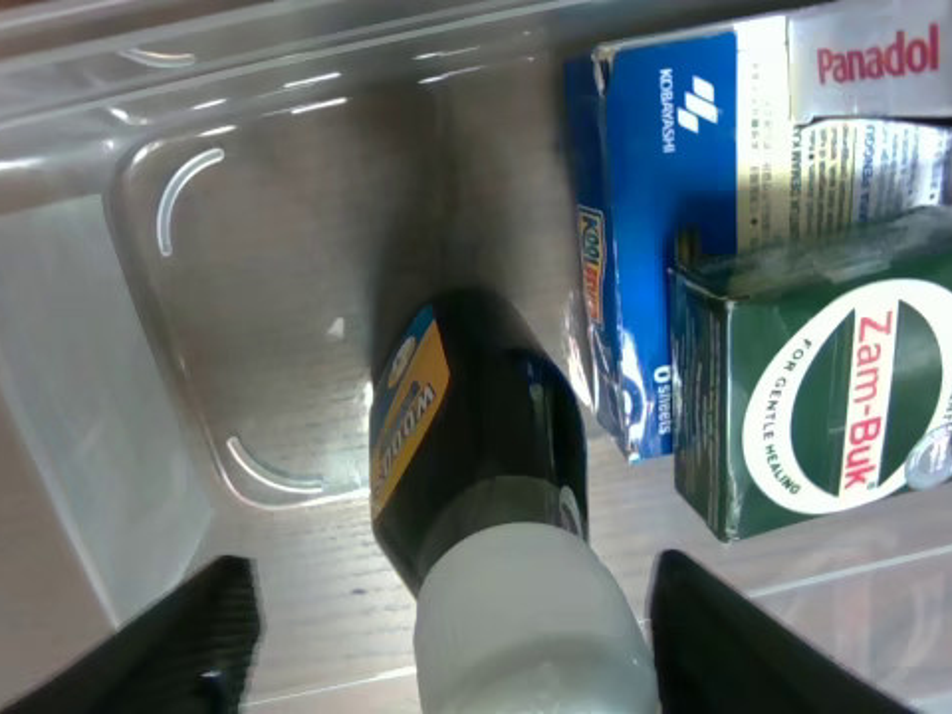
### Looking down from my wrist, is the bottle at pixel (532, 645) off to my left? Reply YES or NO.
NO

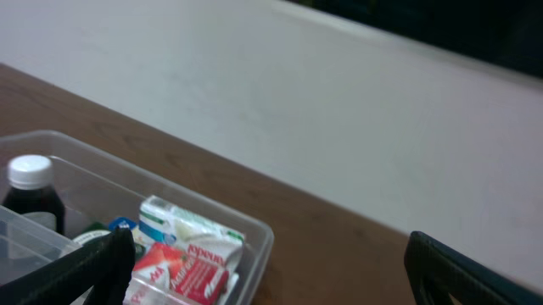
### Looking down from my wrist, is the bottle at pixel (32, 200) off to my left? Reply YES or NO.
YES

